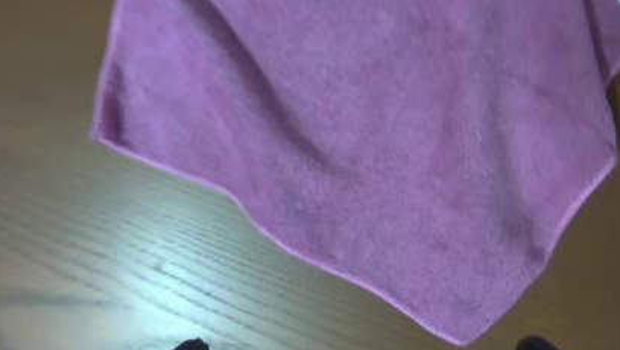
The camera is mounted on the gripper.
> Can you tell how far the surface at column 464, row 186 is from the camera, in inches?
Approximately 11.1 in
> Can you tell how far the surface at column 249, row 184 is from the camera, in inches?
Approximately 11.8 in
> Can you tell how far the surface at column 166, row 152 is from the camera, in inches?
Approximately 12.1 in
